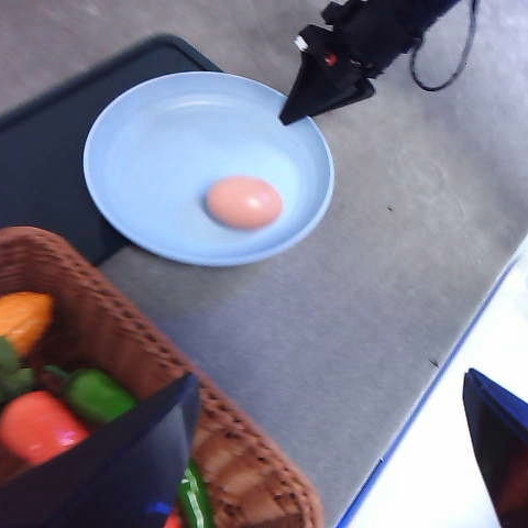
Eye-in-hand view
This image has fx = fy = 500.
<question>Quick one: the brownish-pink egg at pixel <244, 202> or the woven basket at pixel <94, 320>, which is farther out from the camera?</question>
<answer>brownish-pink egg</answer>
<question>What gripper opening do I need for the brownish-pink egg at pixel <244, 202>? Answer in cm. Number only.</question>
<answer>6.7</answer>
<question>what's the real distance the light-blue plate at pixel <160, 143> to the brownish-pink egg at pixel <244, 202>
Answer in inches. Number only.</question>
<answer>4.4</answer>
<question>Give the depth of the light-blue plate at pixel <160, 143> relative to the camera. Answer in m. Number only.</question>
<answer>0.476</answer>
